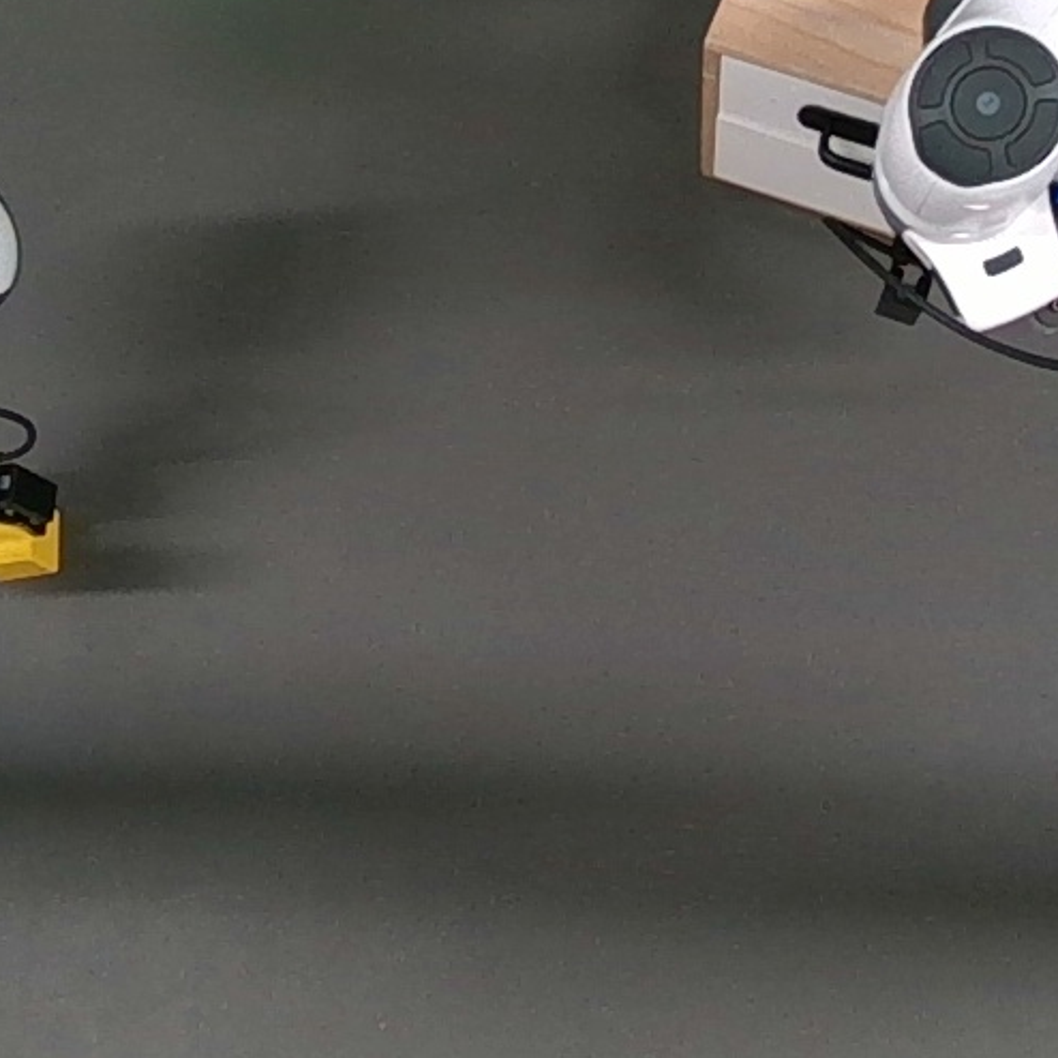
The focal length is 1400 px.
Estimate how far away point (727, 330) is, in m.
1.111
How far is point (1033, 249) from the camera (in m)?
0.737
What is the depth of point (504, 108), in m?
1.190
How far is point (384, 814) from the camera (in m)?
0.994
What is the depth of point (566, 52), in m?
1.202
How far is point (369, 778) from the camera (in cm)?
100.2
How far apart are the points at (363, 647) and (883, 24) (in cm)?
58.5
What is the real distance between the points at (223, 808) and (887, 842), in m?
0.470
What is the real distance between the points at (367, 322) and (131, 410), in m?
0.197
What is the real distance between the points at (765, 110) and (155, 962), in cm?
73.5
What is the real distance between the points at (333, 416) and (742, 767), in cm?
41.0
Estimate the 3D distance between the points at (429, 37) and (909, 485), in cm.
55.6
